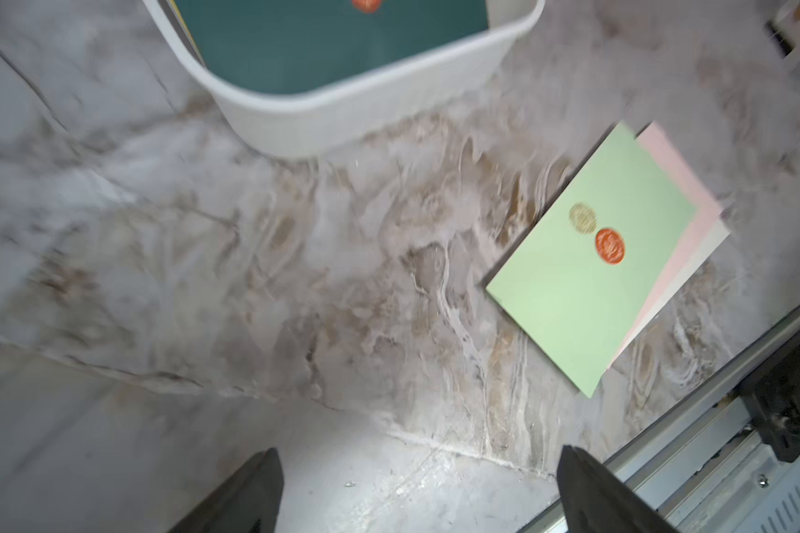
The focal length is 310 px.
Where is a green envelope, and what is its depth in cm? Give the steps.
Pixel: (572, 297)
Edge pixels: (546, 212), (648, 294)
Size in the image = √((648 - 546)² + (294 - 212)²) = 131 px
True size ≈ 11.6 cm
Depth = focal length × true size / size in the image = 310 × 11.6 / 131 = 27.5 cm
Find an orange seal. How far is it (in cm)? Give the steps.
Pixel: (609, 241)
Edge pixels: (610, 228), (610, 263)
Size in the image = 263 - 228 = 35 px
True size ≈ 3.1 cm
Depth = focal length × true size / size in the image = 310 × 3.1 / 35 = 27.5 cm
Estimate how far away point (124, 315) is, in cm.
17.8
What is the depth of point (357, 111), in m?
0.184
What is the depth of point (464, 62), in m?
0.199
